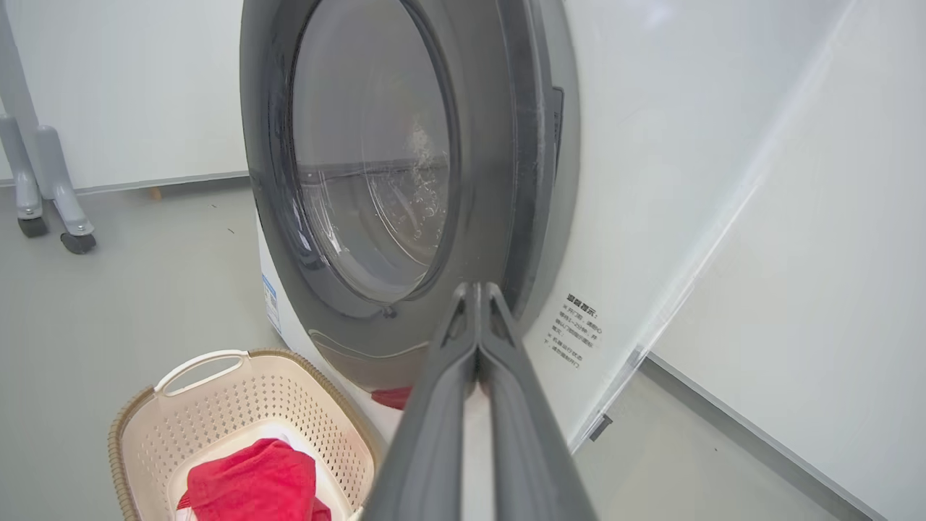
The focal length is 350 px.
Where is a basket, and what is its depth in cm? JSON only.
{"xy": [181, 428], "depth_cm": 42.4}
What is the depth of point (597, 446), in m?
0.663
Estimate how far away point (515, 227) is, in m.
0.186
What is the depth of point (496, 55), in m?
0.168
